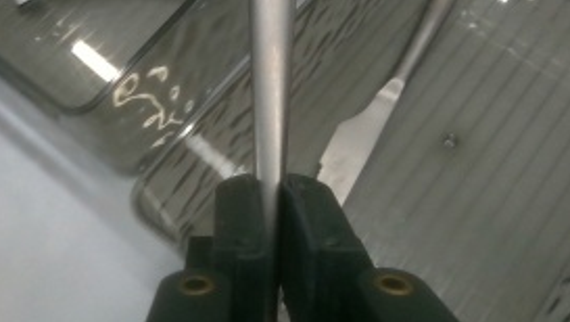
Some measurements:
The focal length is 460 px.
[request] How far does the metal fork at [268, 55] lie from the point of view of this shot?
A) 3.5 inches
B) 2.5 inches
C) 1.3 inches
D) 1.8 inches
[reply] A)
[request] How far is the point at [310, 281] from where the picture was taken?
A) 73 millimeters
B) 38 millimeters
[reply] A)
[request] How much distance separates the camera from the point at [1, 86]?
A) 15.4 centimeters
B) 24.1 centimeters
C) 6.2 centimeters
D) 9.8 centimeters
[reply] B)
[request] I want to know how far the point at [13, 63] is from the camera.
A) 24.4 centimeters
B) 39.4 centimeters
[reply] A)
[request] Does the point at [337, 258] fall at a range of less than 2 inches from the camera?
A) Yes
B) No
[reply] B)
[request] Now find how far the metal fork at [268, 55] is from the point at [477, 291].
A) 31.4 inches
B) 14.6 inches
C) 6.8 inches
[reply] C)
